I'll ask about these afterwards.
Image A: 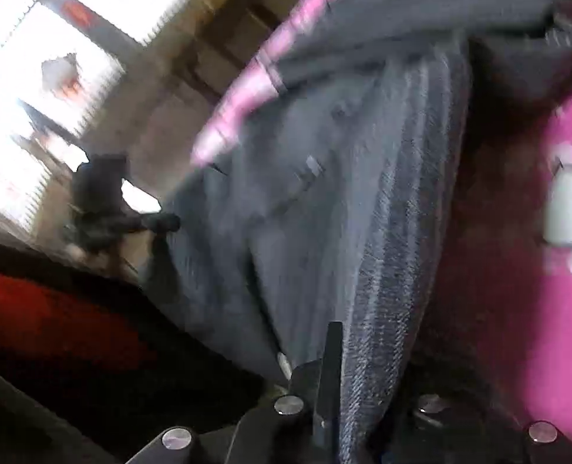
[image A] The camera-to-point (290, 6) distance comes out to 7.7 ft.
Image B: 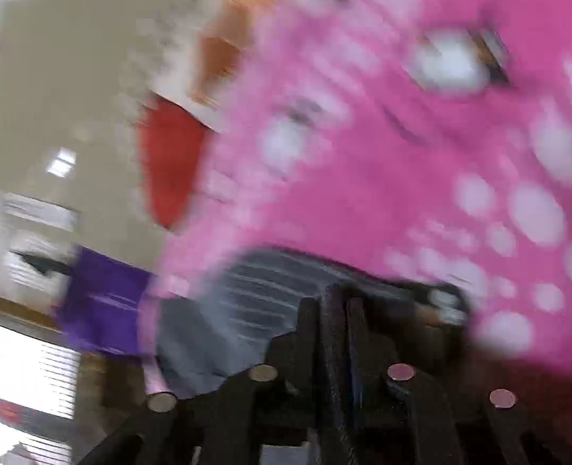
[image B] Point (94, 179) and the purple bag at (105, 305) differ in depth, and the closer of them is the purple bag at (105, 305).
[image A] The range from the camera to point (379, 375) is 0.3 ft.
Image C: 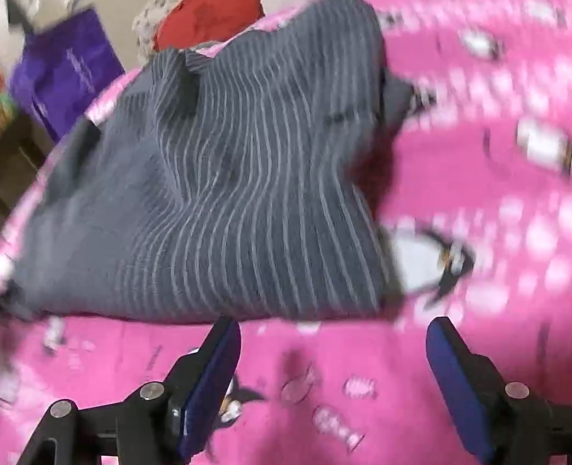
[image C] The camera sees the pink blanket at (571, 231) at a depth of 0.4 ft.
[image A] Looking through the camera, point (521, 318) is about 0.4 ft away.
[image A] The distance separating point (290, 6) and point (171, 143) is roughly 4.5 ft.
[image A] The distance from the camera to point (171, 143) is 8.7 ft.
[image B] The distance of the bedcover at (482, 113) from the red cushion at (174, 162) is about 2.8 ft.
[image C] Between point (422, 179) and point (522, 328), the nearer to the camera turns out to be point (522, 328).
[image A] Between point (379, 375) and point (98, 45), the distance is 9.7 ft.
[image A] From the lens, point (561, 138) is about 0.5 ft away.
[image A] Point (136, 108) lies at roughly 8.1 ft from the camera.
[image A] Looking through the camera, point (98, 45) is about 7.2 ft away.
